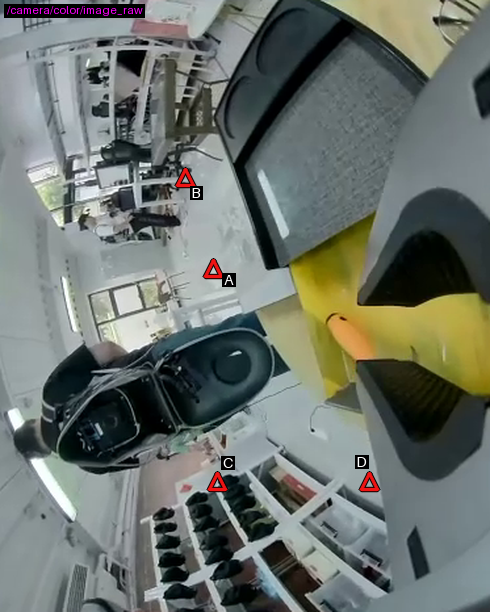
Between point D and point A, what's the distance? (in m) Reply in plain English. Straight-line distance, point D to point A: 2.92 metres.
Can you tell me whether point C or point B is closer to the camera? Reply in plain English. Between point C and point B, the one that comes first in depth is point C.
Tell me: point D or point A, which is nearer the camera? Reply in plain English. In the depth comparison of point D and point A, the closer one is point D.
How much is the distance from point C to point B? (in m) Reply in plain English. The distance from point C to point B is 4.13 metres.
